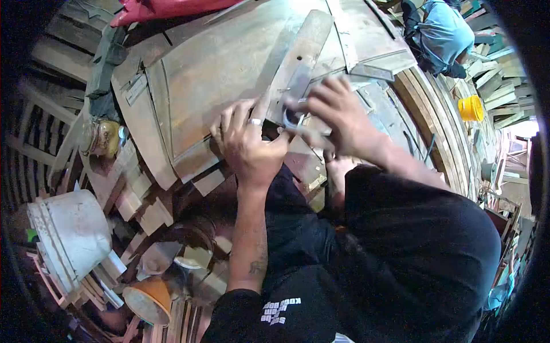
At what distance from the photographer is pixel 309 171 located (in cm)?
101.5

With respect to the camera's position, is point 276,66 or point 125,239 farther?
point 125,239

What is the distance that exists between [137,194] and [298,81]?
526 millimetres

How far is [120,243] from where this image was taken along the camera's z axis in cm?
57.1

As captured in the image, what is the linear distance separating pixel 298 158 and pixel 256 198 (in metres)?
0.76

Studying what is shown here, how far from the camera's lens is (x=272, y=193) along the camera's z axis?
43.4cm

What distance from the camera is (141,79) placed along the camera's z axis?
0.878ft

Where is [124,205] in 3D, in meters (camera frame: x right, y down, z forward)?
(-0.486, 0.100, 0.421)

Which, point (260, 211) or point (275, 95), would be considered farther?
point (260, 211)

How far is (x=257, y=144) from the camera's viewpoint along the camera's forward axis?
22.8cm

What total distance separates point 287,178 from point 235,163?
0.22 metres

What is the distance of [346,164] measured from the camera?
46.5 cm

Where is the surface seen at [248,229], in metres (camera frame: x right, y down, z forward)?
(-0.040, 0.091, 0.286)

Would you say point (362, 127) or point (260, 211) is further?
point (260, 211)

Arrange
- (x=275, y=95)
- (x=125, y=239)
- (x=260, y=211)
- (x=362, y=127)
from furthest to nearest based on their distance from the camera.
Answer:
(x=125, y=239) > (x=260, y=211) > (x=275, y=95) > (x=362, y=127)

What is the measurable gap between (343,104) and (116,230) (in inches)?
38.67

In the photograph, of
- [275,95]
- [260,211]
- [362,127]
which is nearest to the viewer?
[362,127]

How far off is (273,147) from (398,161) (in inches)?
7.78

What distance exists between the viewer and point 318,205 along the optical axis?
0.50m

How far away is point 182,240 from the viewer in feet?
2.23

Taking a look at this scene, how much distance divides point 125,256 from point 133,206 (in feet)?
1.46

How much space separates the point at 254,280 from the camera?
306mm

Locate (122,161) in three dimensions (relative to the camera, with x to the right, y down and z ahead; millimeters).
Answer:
(-395, -36, 336)
